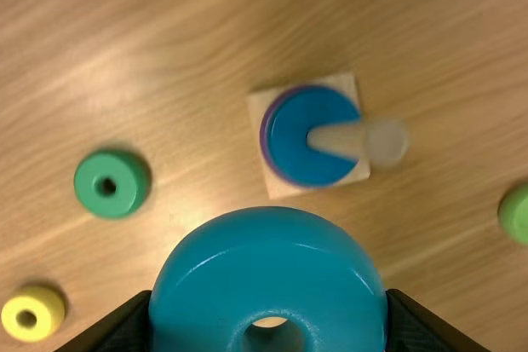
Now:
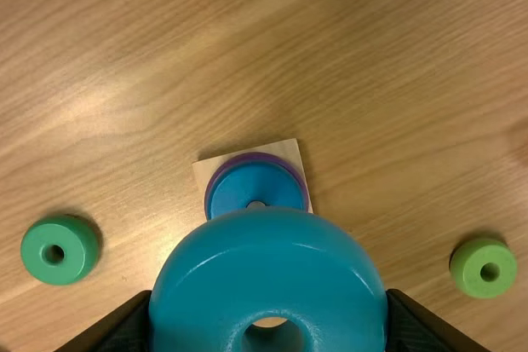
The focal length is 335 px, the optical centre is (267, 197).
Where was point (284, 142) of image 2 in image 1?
[340, 77]
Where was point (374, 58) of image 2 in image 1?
out of view
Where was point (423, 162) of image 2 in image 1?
[477, 104]
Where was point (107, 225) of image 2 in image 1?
[158, 160]
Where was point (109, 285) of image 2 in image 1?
[156, 222]
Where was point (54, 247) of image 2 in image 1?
[106, 180]
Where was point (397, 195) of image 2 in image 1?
[448, 138]
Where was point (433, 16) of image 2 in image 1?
out of view
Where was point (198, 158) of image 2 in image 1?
[252, 92]
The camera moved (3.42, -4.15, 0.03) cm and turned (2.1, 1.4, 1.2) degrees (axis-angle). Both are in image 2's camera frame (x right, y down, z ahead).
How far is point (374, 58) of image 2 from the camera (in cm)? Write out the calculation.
Match in image 1: out of view, so can't triangulate
Depth by eye ~ 26.8 cm
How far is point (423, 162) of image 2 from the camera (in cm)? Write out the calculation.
Match in image 1: (477, 104)
Lens distortion: small
Without the rotation = (477, 104) rotated by (-2.1, -1.4, -1.2) degrees = (462, 114)
Disparity in y = 114 - 162 = -48 px
Pixels from centre = 114 - 197 = -83 px
Depth = (focal length * move down - pixels from centre * move ahead) / disparity = (335 * (-4.15) - (-83) * 0.03) / (-48) = (-1390.25 - (-2.49)) / (-48) = -1387.76 / (-48) = 28.9 cm
